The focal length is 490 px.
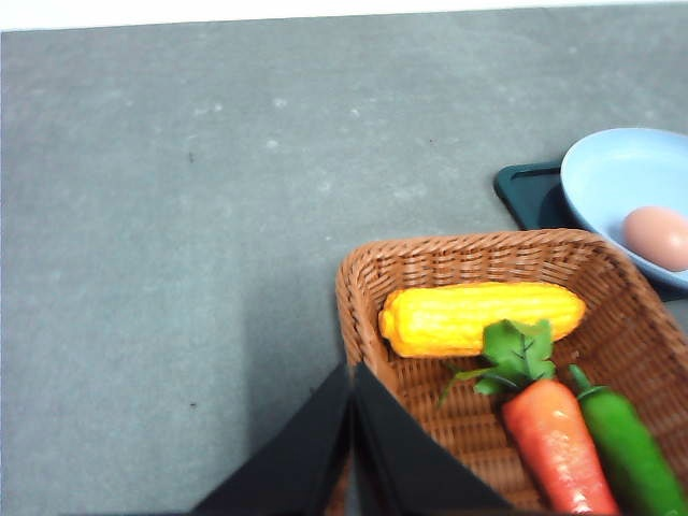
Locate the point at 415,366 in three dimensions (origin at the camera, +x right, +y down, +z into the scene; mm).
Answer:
(38, 73, 325)

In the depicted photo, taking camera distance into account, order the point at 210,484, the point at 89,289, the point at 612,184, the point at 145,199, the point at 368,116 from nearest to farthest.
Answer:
the point at 210,484, the point at 89,289, the point at 145,199, the point at 612,184, the point at 368,116

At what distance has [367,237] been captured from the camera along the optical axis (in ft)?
1.367

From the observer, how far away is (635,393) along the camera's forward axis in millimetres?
301

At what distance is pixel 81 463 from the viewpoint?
0.930 ft

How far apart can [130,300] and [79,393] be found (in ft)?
0.243

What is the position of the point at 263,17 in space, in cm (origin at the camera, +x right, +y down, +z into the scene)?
(-12.8, -32.8, 67.1)

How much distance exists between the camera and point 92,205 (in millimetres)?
420

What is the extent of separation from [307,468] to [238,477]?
0.42 inches

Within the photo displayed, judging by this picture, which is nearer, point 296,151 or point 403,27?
point 296,151

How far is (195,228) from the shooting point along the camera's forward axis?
411mm

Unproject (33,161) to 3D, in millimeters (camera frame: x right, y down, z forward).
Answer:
(-298, -88, 451)

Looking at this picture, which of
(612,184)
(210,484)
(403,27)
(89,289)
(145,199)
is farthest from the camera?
(403,27)

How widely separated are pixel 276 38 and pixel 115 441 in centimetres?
52.8

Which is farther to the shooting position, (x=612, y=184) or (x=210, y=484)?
(x=612, y=184)

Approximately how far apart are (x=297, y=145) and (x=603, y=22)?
55.2 cm

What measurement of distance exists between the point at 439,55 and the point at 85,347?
20.93 inches

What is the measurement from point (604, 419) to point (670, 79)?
0.551 meters

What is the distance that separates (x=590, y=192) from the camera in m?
0.462

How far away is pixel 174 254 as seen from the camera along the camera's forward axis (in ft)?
1.283

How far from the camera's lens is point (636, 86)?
24.23 inches

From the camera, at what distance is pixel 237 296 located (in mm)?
368

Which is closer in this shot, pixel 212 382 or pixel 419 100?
pixel 212 382
